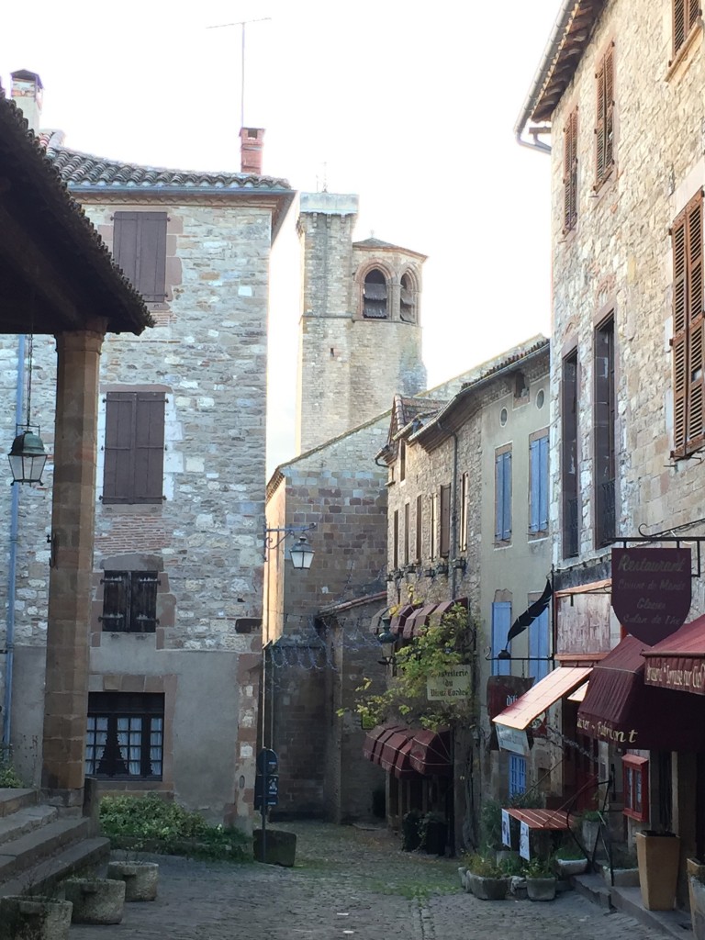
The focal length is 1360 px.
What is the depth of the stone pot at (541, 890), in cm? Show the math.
Endpoints: (526, 889), (556, 889)
True span: about 29.7 cm
Apparent span = 556 - 526 = 30 px
Depth = focal length * true span / apparent span = 1360 * 29.7 / 30 = 1346.4 cm
